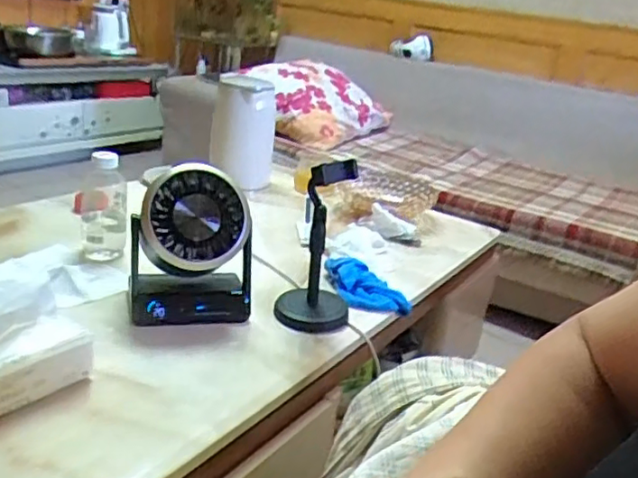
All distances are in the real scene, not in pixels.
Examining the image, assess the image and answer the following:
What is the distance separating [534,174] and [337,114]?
86.1cm

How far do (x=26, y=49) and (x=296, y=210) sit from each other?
150.7 centimetres

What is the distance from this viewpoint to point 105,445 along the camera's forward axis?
24.58 inches

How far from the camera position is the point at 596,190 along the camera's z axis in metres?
2.400

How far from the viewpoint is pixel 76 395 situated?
68.6cm

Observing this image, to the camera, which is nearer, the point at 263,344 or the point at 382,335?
the point at 263,344

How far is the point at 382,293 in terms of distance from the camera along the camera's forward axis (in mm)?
1023

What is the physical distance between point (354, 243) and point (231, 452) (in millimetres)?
593

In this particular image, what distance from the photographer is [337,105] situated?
2.791 metres

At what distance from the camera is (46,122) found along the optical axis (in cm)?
258.7

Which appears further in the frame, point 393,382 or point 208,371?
point 208,371

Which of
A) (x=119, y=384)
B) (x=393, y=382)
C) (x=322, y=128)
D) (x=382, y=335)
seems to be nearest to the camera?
(x=393, y=382)

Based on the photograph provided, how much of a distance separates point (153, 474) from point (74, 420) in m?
0.112

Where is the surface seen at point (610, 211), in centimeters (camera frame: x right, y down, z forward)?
(96.0, -9.1, 205.9)

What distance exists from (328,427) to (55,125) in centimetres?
216.1

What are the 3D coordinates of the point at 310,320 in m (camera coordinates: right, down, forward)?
(-0.012, 0.118, 0.903)

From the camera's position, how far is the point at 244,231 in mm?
861

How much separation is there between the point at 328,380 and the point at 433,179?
151.8cm

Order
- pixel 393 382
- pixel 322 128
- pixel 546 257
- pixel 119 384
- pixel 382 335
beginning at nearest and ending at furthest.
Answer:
1. pixel 393 382
2. pixel 119 384
3. pixel 382 335
4. pixel 546 257
5. pixel 322 128

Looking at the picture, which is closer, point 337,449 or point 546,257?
point 337,449

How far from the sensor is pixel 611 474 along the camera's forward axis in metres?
0.301

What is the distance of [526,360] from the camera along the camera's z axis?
41.3 cm

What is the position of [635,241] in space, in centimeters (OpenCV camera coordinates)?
(89.9, 0.6, 177.4)
